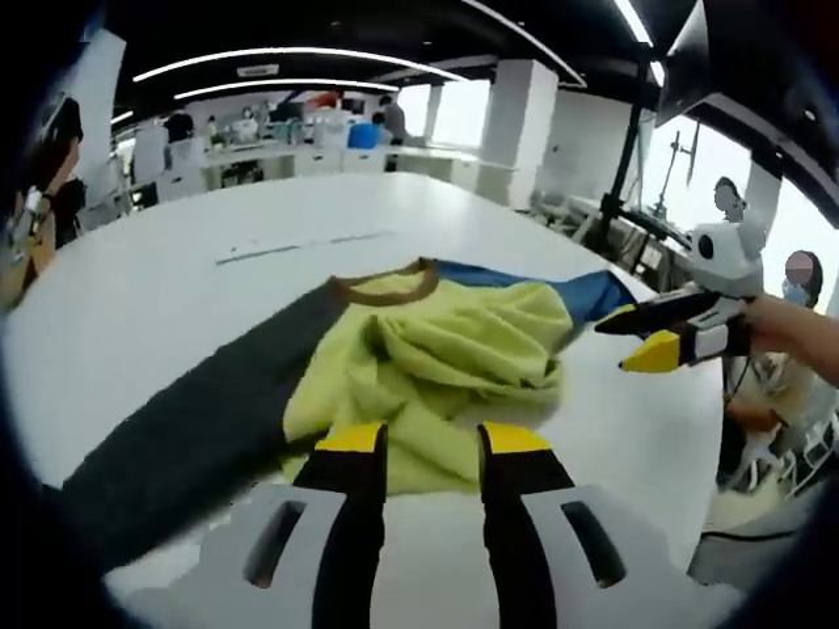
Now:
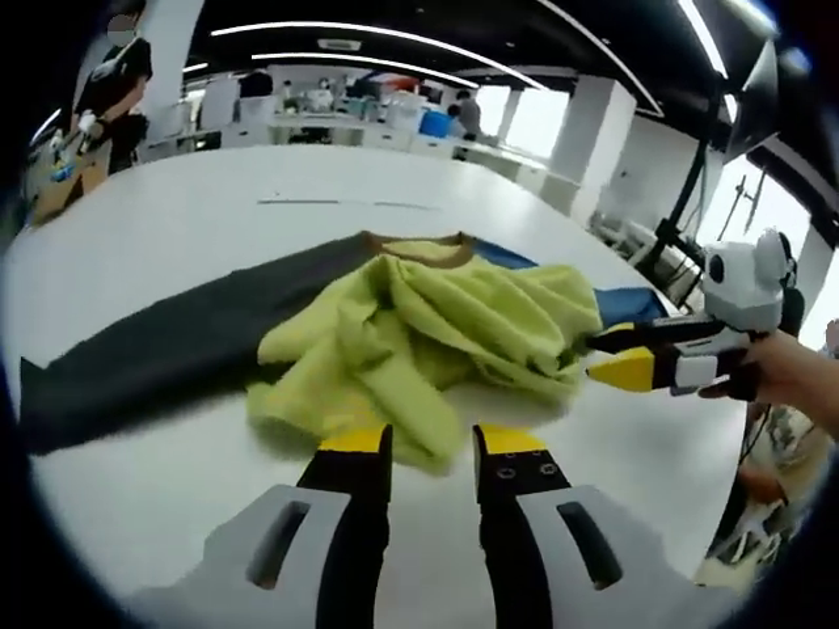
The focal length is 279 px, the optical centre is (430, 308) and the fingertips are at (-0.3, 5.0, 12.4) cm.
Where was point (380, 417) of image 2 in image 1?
[417, 464]
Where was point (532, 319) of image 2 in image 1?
[518, 343]
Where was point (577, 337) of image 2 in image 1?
[556, 343]
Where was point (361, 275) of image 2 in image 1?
[355, 337]
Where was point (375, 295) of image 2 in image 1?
[372, 352]
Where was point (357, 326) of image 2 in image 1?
[370, 389]
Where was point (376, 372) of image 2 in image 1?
[398, 424]
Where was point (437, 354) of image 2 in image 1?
[441, 391]
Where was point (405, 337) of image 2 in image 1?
[411, 385]
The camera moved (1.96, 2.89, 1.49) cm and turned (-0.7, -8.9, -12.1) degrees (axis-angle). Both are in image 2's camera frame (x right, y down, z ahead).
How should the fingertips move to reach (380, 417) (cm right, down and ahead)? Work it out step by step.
In image 1: (417, 464)
Lens distortion: too large to triangulate
Estimated depth ≈ 13.5 cm
Right of the camera ≈ -2.6 cm
Down from the camera ≈ 5.6 cm
From the fingertips = (right, down, depth) - fingertips = (-2.6, 5.6, 13.5) - (-0.3, 5.0, 12.4) = (-2.3, 0.6, 1.1) cm
Would the fingertips close on that exact spot? maybe
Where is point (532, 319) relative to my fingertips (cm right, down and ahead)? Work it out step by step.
In image 1: (518, 343)
Lens distortion: small
With the camera's turn undone = (518, 343) rotated by (0.7, 8.9, 12.1) degrees = (558, 365)
Parallax in y = 365 - 319 = 46 px
Pixels from centre = 365 - 308 = 57 px
Depth = (focal length × move down - pixels from centre × move ahead) / parallax = (279 × 2.89 - 57 × 1.49) / 46 = (806.31 - 84.93) / 46 = 721.38 / 46 = 15.7 cm
Right of the camera ≈ 6.0 cm
Down from the camera ≈ 0.6 cm
From the fingertips = (right, down, depth) - fingertips = (6.0, 0.6, 15.7) - (-0.3, 5.0, 12.4) = (6.3, -4.4, 3.3) cm
Would the fingertips close on that exact spot? no
